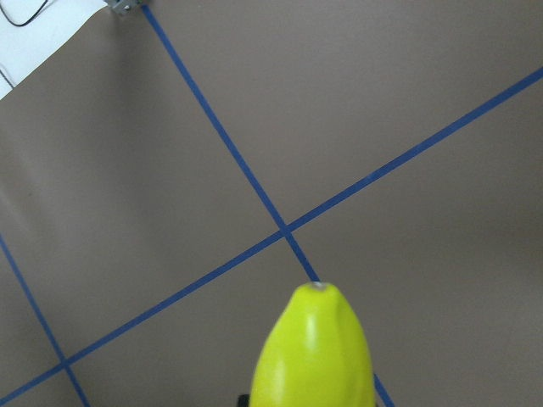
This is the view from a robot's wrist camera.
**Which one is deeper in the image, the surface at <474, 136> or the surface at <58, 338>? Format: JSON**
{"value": "surface at <58, 338>"}

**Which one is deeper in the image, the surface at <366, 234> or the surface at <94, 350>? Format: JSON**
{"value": "surface at <94, 350>"}

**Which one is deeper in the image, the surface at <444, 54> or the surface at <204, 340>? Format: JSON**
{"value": "surface at <204, 340>"}

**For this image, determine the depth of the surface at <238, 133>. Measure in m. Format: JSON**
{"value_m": 0.511}

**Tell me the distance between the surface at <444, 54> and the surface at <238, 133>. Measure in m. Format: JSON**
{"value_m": 0.261}

